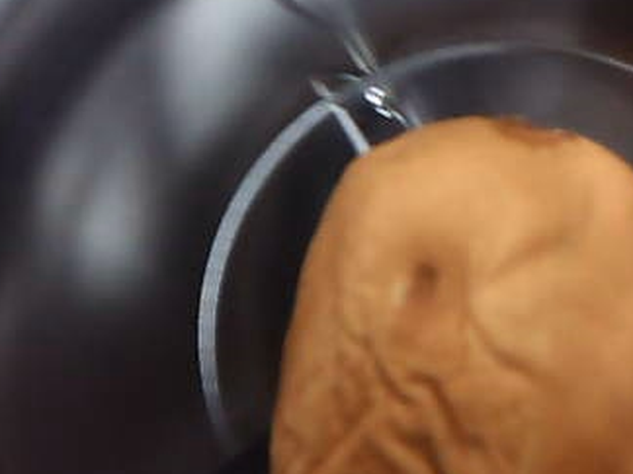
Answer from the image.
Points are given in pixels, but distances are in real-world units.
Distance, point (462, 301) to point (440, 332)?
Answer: 0.3 cm
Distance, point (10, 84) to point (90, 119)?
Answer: 1.1 cm
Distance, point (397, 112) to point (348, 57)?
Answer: 1.1 cm
